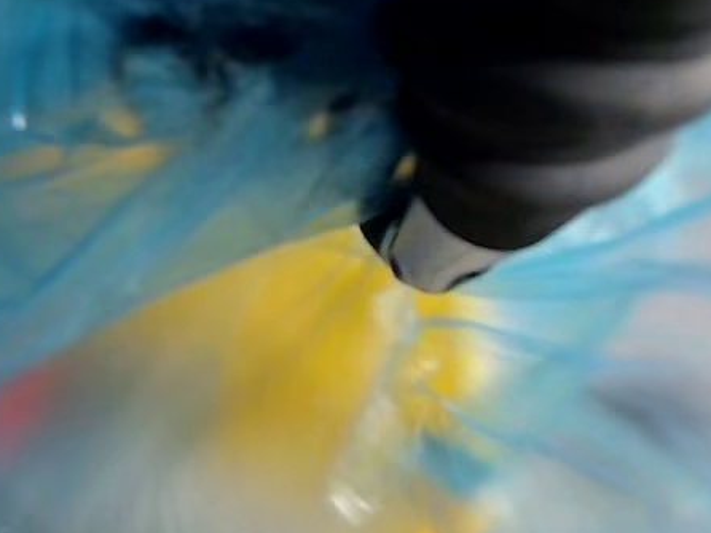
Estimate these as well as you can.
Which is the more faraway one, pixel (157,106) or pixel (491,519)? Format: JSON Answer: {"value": "pixel (491,519)"}
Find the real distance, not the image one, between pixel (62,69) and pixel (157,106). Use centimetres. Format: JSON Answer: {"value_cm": 2.4}
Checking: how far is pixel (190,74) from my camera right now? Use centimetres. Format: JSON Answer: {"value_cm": 10.4}
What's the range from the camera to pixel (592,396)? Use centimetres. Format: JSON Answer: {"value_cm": 18.4}
